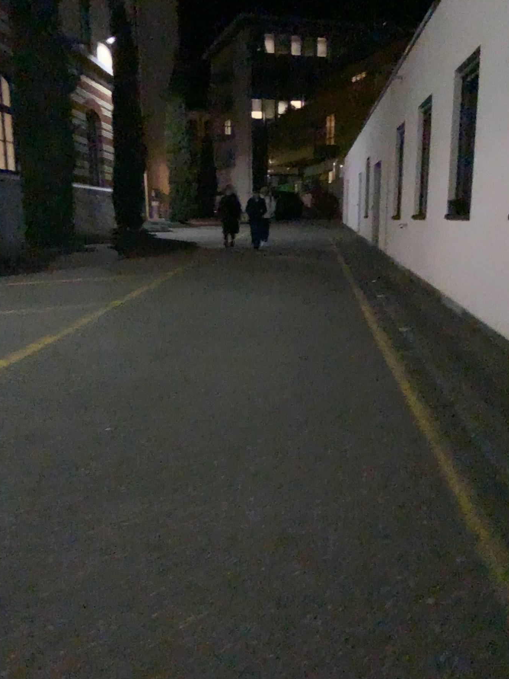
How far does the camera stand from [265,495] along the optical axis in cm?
288

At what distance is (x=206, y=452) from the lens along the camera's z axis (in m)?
3.33

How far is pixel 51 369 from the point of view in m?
4.70

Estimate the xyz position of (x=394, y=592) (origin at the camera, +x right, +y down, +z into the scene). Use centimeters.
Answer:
(51, 92, 219)

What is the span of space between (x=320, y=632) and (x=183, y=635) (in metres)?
0.45

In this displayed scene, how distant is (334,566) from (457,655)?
561 millimetres

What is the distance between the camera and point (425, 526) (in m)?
2.64

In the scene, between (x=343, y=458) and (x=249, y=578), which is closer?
(x=249, y=578)

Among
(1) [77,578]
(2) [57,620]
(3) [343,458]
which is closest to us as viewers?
(2) [57,620]

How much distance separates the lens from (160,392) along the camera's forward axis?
429 cm

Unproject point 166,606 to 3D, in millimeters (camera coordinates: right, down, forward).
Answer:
(-305, 923, 2079)

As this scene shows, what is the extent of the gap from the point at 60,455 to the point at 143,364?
175cm

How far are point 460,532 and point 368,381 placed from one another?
7.01 feet

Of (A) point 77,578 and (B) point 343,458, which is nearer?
(A) point 77,578

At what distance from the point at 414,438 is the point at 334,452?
559 mm

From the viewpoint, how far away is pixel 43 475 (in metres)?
3.02

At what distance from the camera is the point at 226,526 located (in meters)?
2.59

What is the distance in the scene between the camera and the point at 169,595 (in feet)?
7.02

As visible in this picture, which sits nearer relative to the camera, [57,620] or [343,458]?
[57,620]

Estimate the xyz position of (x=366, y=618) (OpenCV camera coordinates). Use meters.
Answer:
(0.38, 0.95, 2.05)

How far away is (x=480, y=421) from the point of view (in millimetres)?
3866

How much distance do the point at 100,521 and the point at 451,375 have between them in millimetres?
3154

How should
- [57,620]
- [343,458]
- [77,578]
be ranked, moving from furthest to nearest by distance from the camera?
1. [343,458]
2. [77,578]
3. [57,620]
